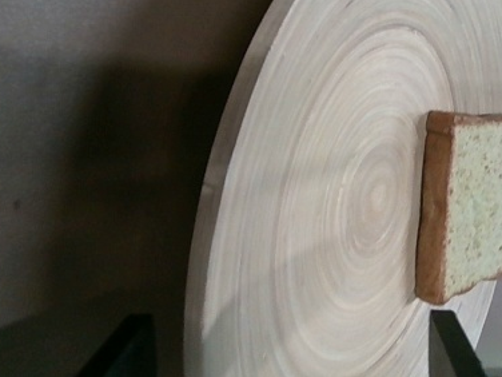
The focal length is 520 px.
How far does the TCP still need to travel forward to reach the level of the bread at (495, 169) (centimetres)? Leave out the unit.
16.7
What direction, left or right, puts the gripper in line with the bread at (495, 169)?
right
Robot, how far up or down in your own frame do you need to shift to line up with the bread at (495, 169) (centimetres)?
up 2.4
